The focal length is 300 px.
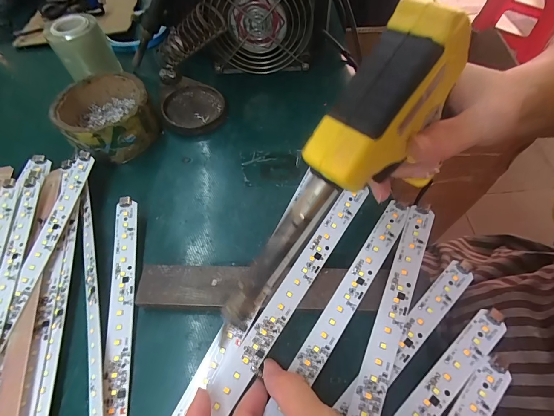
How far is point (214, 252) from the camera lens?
247 mm

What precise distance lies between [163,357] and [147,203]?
5.16 inches

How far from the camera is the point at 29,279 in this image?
22.3 centimetres

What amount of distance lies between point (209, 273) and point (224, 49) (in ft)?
0.81

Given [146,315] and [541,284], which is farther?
[541,284]

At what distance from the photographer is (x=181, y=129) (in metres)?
0.31

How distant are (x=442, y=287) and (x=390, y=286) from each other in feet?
0.12

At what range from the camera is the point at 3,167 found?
286mm

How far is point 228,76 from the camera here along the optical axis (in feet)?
1.18

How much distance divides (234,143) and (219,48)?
4.43 inches

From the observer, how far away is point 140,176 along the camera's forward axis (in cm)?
28.8

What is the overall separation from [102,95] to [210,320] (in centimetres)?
26.4

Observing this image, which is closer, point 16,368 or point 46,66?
point 16,368

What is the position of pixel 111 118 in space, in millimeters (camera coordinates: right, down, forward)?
(-164, -88, 295)

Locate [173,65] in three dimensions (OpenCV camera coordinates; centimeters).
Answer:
(-11.0, -15.2, 31.8)

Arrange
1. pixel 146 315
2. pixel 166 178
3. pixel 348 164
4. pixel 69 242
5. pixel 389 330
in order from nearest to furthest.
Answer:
1. pixel 348 164
2. pixel 389 330
3. pixel 146 315
4. pixel 69 242
5. pixel 166 178

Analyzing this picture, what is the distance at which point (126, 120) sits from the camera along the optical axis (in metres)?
0.27

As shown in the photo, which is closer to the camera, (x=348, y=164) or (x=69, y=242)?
(x=348, y=164)

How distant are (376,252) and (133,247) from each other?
189mm

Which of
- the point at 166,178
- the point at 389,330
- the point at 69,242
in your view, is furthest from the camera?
the point at 166,178

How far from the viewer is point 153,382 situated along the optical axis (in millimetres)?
200

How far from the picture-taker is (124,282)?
22.8 centimetres

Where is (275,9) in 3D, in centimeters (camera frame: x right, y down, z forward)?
(-0.1, -19.2, 29.0)
